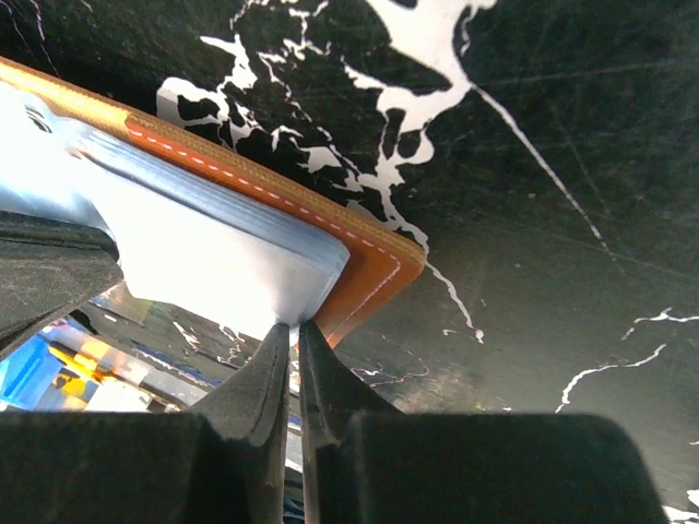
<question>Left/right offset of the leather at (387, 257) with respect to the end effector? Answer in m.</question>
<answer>Right 0.018 metres.</answer>
